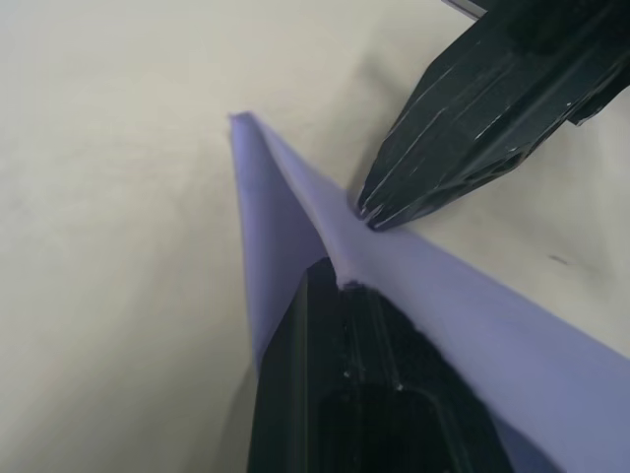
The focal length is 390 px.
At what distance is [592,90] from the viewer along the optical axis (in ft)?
0.267

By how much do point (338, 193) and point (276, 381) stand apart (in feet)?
0.194

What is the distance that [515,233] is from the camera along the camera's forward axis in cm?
12.5

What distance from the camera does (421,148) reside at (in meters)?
0.090

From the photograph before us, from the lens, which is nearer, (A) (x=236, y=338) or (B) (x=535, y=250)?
(A) (x=236, y=338)

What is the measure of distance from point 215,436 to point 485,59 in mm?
98

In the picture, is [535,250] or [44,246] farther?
[535,250]

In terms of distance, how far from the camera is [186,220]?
0.099 meters

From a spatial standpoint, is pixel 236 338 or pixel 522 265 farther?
pixel 522 265

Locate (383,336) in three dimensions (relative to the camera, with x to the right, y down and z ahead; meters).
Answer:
(0.011, 0.016, 0.062)

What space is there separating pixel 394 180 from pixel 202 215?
4.8 cm

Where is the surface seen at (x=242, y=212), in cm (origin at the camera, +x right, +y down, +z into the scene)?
(-1.8, -0.6, 9.8)

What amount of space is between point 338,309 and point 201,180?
5.6cm

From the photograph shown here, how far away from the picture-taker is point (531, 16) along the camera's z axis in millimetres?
87

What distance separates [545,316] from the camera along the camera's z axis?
0.112 meters

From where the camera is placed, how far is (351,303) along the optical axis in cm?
6.6

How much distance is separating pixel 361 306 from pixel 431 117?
0.050 metres

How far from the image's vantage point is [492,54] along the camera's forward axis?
87 mm

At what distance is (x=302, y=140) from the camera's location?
118mm

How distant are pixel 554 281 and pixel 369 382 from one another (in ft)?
0.299

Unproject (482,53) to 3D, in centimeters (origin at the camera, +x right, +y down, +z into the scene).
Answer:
(3.9, -4.2, 8.8)
